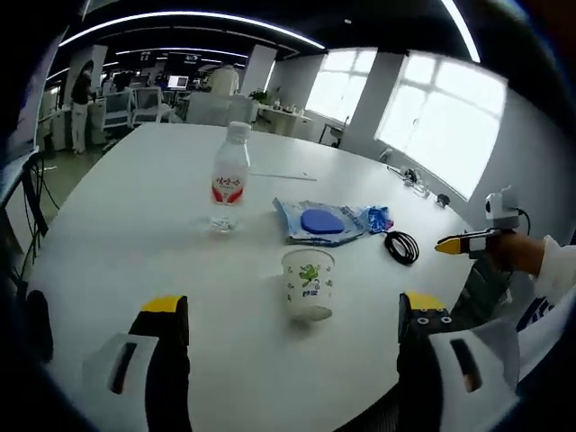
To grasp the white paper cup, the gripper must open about 2.3in.
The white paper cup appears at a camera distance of 8.1in.
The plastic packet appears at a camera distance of 15.8in.
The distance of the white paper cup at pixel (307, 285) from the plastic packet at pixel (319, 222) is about 8.3in.
